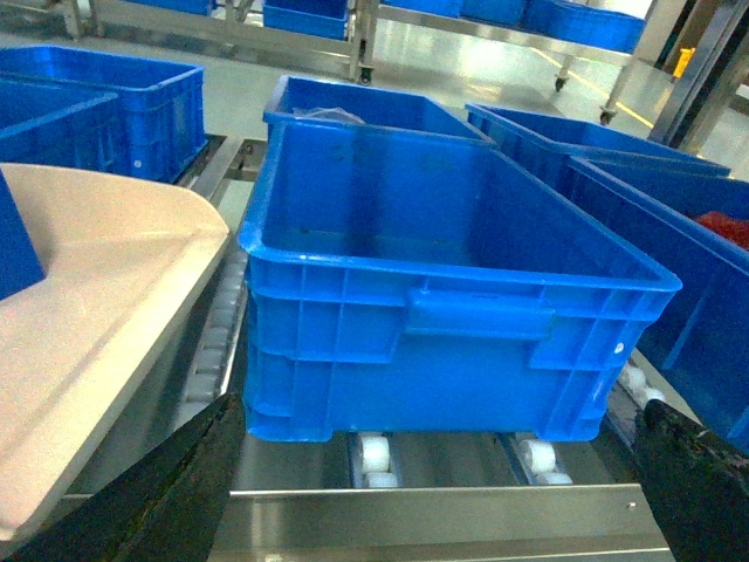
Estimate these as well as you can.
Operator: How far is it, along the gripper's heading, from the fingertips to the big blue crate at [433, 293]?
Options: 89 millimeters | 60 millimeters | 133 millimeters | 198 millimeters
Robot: 198 millimeters
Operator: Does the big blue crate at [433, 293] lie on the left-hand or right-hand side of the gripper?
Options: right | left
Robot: right
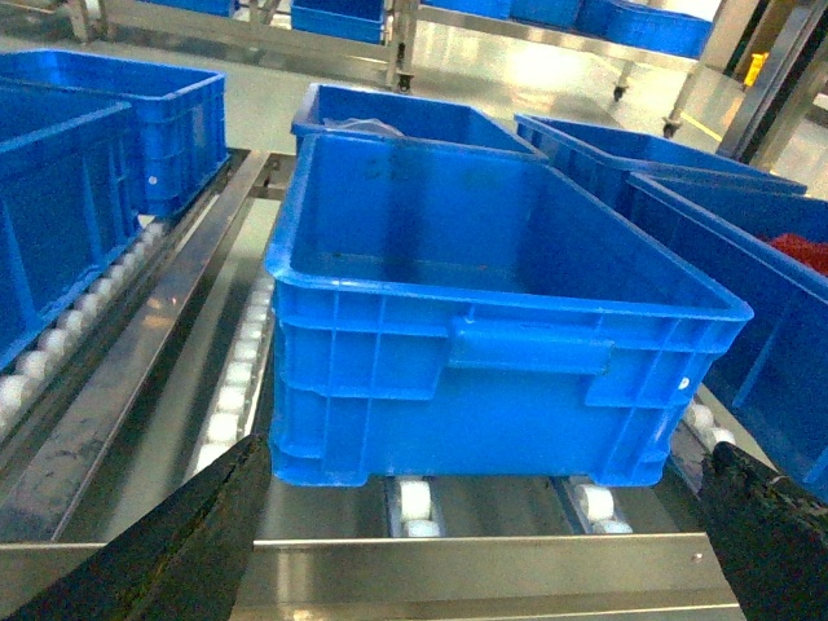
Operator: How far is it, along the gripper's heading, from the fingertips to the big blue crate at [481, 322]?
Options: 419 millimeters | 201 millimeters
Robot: 201 millimeters
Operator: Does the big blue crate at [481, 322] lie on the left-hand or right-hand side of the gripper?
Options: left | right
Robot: right
